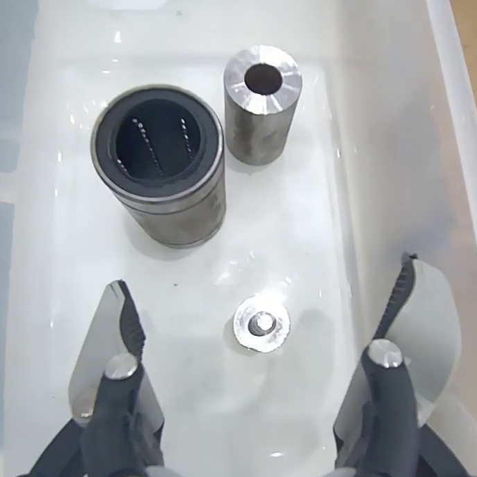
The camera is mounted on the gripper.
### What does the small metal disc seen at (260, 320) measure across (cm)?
approximately 3.2 cm

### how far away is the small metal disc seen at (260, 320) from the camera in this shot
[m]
approximately 0.187 m

